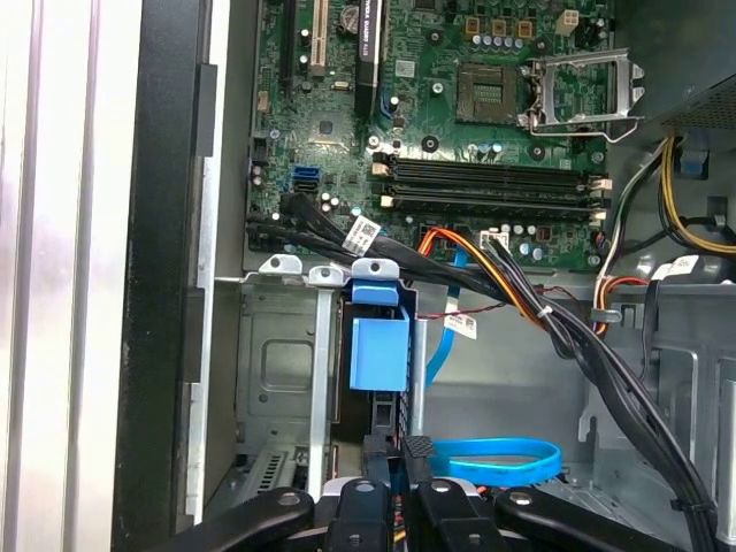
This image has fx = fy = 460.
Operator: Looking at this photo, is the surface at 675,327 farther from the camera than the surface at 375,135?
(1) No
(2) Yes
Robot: 1
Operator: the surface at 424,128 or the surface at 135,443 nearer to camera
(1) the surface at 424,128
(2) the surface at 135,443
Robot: 2
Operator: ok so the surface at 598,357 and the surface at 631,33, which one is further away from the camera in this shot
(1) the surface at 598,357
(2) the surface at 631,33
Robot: 2
